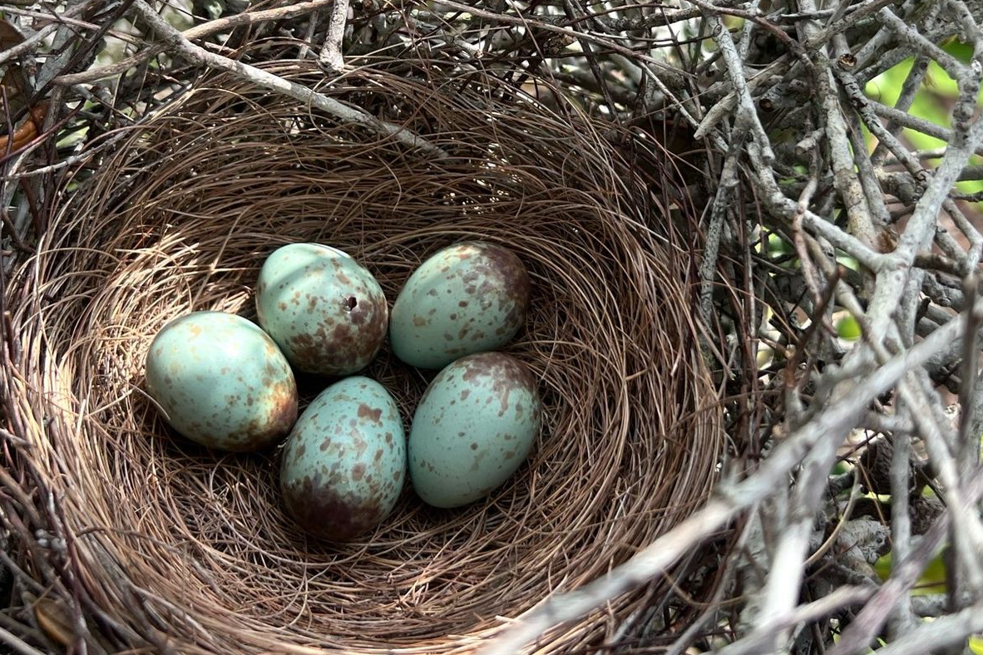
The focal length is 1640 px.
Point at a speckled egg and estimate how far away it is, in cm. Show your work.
Pixel: (344, 460)
Edges: (323, 537), (366, 377)
Size in the image = √((366 - 323)² + (537 - 377)²) = 166 px
True size ≈ 2.4 cm
Distance = focal length × true size / size in the image = 1640 × 2.4 / 166 = 23.7 cm
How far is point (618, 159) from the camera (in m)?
0.24
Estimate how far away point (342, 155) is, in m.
0.26
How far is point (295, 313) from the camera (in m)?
0.24
